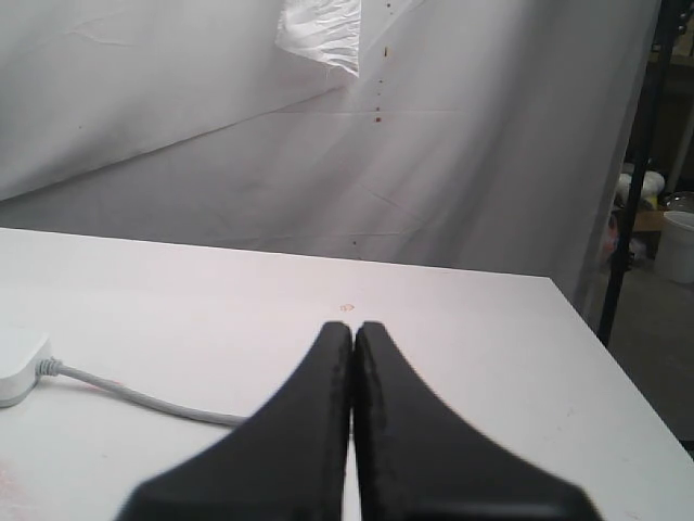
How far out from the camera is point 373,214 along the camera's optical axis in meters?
1.079

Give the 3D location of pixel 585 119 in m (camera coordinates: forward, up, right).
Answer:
(1.056, 0.237, 0.466)

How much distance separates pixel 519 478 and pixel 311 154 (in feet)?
3.225

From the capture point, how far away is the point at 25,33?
893 millimetres

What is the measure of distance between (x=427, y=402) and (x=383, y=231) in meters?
1.015

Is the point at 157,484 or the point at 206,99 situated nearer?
the point at 157,484

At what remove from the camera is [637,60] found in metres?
1.024

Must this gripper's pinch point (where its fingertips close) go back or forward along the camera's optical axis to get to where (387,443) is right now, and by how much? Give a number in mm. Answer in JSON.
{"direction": "back", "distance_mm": 51}

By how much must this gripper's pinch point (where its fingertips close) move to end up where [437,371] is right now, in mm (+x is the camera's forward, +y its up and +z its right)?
(379, -88, 83)

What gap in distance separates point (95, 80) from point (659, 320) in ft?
5.721

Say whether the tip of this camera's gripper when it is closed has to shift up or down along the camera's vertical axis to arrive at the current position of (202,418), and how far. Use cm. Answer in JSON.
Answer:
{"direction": "down", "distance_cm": 10.1}

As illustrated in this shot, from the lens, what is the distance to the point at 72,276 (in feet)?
1.957

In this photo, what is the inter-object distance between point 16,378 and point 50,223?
707 mm

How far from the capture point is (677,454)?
42.7 cm

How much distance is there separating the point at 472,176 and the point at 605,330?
0.503 m

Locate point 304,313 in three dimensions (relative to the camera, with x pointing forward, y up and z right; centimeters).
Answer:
(57.5, -7.8, -4.6)

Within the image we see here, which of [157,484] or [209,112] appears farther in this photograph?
[209,112]

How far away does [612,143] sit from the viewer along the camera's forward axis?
107.9cm

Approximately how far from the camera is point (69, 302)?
0.546 m

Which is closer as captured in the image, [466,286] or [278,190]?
[466,286]

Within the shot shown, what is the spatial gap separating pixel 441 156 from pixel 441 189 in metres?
0.067

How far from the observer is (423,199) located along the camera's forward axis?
108.1cm

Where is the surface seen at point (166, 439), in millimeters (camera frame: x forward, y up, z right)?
(388, -142, -130)

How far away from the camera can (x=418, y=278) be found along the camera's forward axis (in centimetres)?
68.6

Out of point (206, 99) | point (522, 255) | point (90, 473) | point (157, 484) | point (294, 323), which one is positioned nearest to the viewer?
point (157, 484)

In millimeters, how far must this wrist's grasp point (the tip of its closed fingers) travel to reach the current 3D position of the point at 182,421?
328

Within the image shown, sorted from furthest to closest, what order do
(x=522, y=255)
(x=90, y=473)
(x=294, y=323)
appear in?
(x=522, y=255)
(x=294, y=323)
(x=90, y=473)
